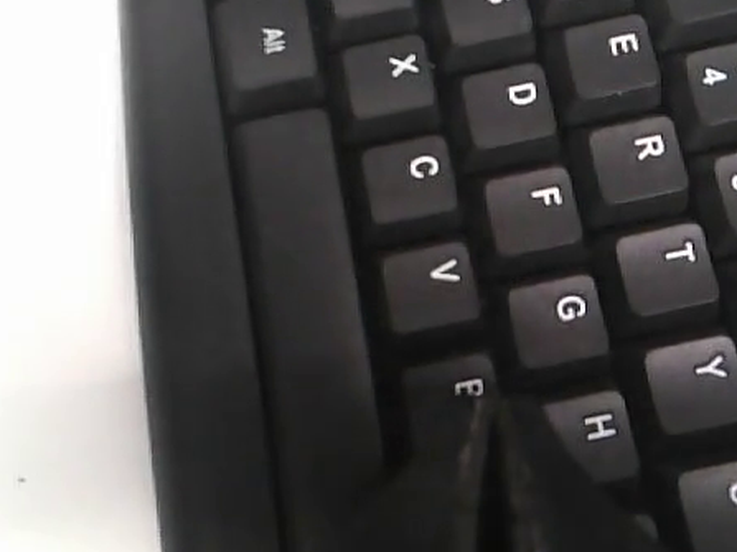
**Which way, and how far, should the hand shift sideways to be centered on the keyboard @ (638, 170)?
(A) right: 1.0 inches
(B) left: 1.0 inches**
A

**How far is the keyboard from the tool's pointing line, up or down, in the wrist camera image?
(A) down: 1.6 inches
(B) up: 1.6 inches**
B

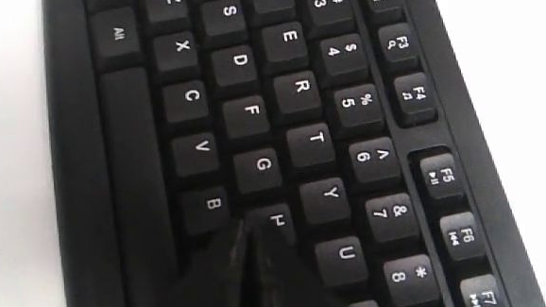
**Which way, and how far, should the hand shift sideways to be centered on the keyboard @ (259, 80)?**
right: 0.2 inches

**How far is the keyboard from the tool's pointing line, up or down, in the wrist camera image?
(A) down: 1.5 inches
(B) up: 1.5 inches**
B

